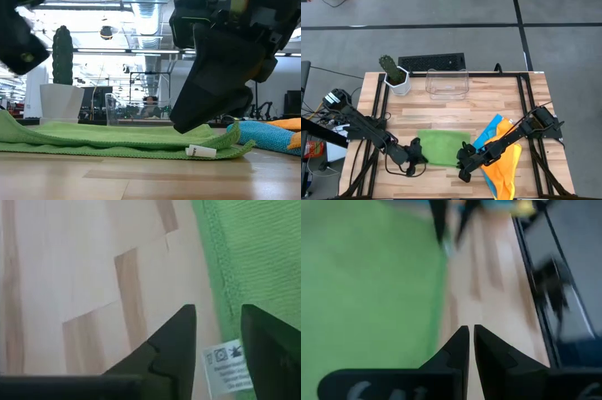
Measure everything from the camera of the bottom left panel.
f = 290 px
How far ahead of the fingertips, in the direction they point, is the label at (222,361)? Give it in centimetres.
1.2 centimetres
